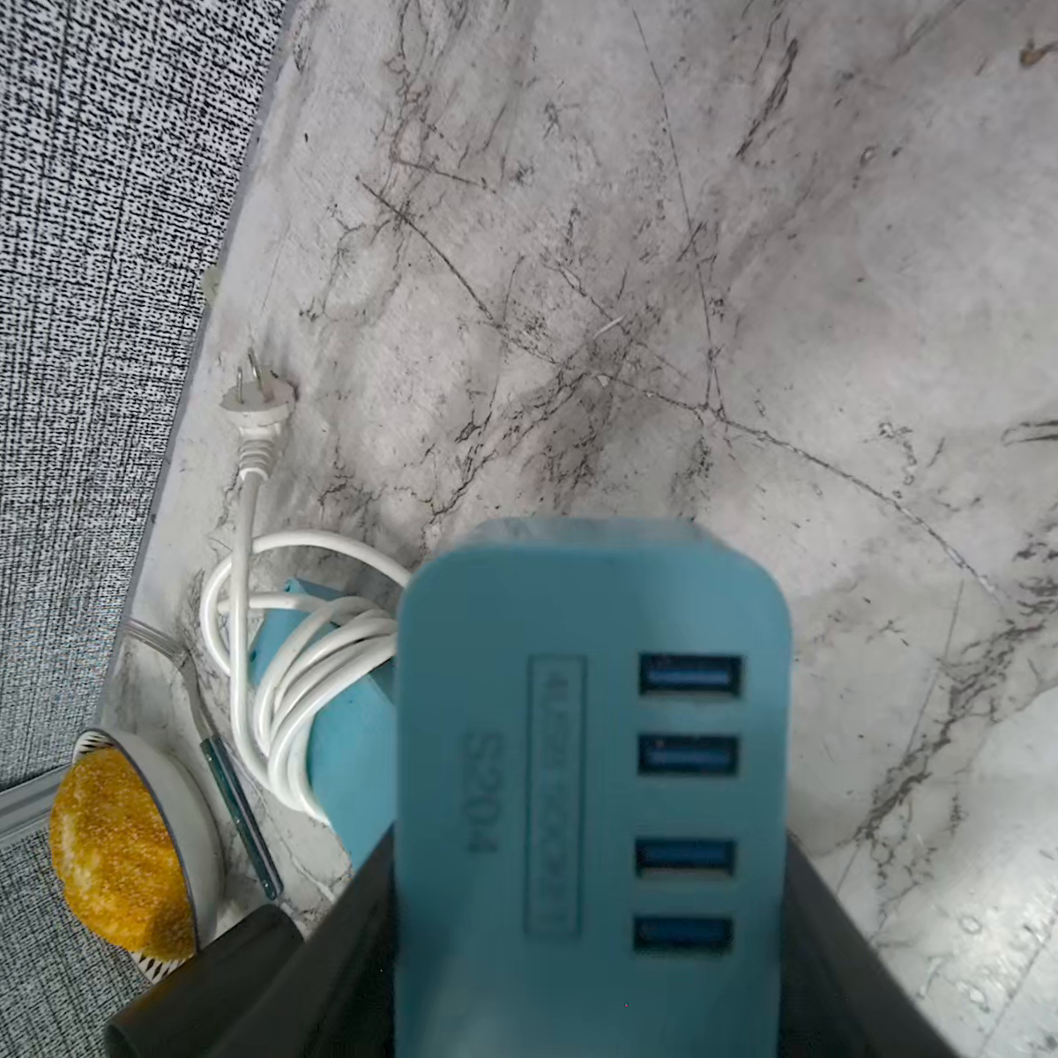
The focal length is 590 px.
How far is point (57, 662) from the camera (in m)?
0.511
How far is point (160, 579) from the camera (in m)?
0.461
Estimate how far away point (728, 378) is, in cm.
20.0
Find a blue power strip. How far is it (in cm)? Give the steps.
Position in the image: (594, 644)
Endpoints: (398, 787), (785, 793)
Apparent size = √((785 − 398)² + (793 − 787)²) = 387 px
Actual size ≈ 4.9 cm
Depth = focal length × actual size ÷ apparent size = 590 × 4.9 ÷ 387 = 7.5 cm
